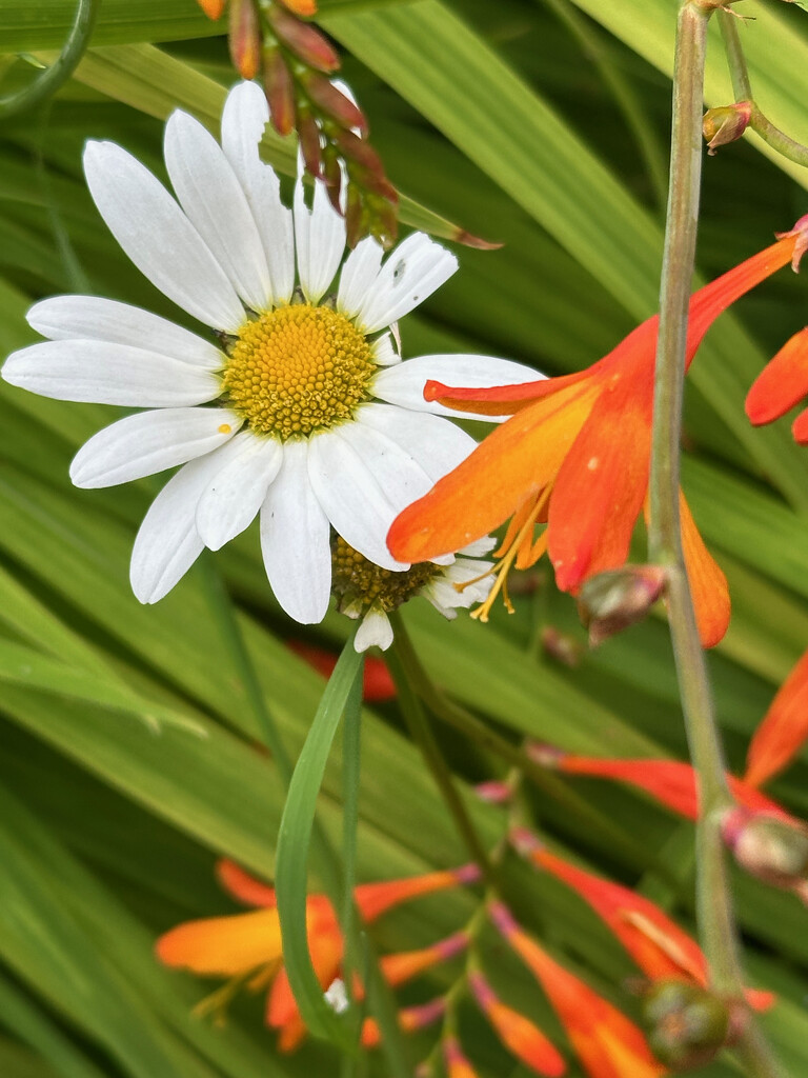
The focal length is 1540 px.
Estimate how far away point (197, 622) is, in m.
0.239
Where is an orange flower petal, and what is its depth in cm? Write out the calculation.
Pixel: (603, 481)
Edge pixels: (569, 589), (651, 356)
Span in the image = sqrt((651 - 569)**2 + (589 - 356)**2) = 247 px
Actual span ~ 2.3 cm
Distance = focal length * actual span / span in the image = 1540 * 2.3 / 247 = 14.3 cm
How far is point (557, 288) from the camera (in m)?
0.268
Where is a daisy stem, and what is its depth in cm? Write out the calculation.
Pixel: (432, 746)
Edge pixels: (391, 615), (490, 884)
Span in the image = sqrt((490 - 391)**2 + (884 - 615)**2) = 287 px
Actual span ~ 3.1 cm
Distance = focal length * actual span / span in the image = 1540 * 3.1 / 287 = 16.6 cm
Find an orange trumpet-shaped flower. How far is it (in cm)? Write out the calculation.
Pixel: (262, 938)
Edge pixels: (162, 960), (479, 877)
Span in the image = sqrt((479 - 162)**2 + (960 - 877)**2) = 328 px
Actual span ~ 4.7 cm
Distance = focal length * actual span / span in the image = 1540 * 4.7 / 328 = 22.1 cm
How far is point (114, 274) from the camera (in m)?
0.254
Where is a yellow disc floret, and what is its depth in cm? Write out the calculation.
Pixel: (298, 371)
Edge pixels: (225, 392), (370, 350)
Span in the image = sqrt((370 - 225)**2 + (392 - 350)**2) = 151 px
Actual span ~ 1.5 cm
Distance = focal length * actual span / span in the image = 1540 * 1.5 / 151 = 15.3 cm
